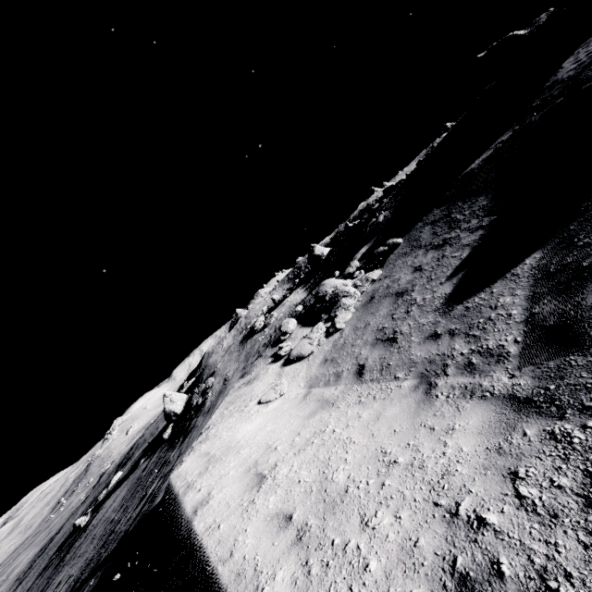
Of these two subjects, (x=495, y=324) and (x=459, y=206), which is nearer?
(x=495, y=324)

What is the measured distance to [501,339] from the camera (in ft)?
14.9

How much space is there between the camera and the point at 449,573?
213 cm

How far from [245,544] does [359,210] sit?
213 feet

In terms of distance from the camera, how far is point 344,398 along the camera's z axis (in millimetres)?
6445

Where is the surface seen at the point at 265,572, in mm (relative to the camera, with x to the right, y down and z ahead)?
(-322, 2866, 3072)

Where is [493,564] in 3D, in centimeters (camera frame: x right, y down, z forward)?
(134, 183, 201)

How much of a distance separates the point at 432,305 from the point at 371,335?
193 centimetres

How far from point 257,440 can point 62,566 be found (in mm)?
41717

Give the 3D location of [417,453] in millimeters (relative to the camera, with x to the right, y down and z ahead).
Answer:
(1445, 1873, 3516)

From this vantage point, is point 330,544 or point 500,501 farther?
point 330,544

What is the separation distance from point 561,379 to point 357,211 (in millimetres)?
65265

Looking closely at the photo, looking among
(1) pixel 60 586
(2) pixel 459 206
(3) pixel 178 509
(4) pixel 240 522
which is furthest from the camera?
(1) pixel 60 586

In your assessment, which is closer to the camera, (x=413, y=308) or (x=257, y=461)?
(x=257, y=461)

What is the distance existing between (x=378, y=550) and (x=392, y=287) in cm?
802

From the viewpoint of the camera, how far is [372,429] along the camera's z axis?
4.59 meters

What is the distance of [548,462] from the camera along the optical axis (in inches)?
96.7

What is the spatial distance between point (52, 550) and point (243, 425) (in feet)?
214

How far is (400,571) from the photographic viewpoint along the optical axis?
2361 millimetres

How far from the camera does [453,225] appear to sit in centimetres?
974

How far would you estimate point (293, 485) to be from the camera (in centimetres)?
436

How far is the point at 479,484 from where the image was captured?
266cm

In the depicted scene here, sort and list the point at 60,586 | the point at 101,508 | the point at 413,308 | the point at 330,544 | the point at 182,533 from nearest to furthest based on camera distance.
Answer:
1. the point at 330,544
2. the point at 182,533
3. the point at 413,308
4. the point at 60,586
5. the point at 101,508
